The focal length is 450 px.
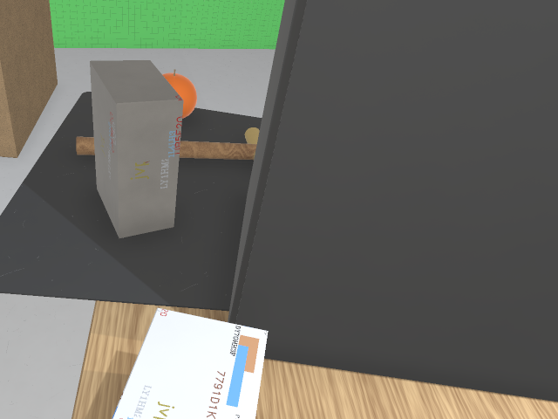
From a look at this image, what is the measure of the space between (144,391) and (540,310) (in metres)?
0.320

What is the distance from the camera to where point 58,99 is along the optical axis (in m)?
2.446

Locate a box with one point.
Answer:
(136,144)

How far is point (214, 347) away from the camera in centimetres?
32.2

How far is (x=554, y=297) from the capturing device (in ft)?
1.208

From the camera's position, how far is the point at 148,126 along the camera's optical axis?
1.468 ft

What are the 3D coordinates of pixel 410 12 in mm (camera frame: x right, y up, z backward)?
(70, 105, -240)

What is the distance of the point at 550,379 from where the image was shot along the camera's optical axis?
43.7cm

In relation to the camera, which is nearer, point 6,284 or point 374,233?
point 374,233

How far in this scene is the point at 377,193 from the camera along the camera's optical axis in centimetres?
31.2

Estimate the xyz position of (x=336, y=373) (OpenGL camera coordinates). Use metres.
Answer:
(0.056, -0.159, -0.438)

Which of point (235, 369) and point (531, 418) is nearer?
point (235, 369)

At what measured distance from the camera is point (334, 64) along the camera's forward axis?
10.17 inches

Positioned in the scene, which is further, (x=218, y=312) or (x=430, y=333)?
(x=218, y=312)

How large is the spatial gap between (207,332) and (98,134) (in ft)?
0.946

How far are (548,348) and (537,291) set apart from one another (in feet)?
0.268

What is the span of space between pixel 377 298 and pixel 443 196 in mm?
110

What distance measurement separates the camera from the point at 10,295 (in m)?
1.427
